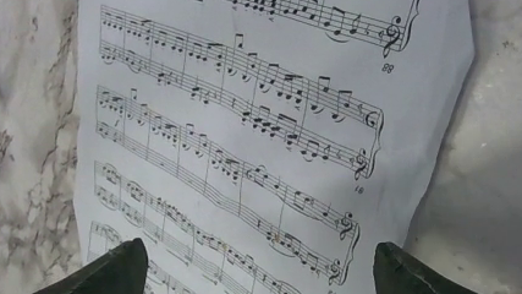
> Moving forward 0.099 meters along where it's aimed, does the hand stay short of the page? Yes or no?
No.
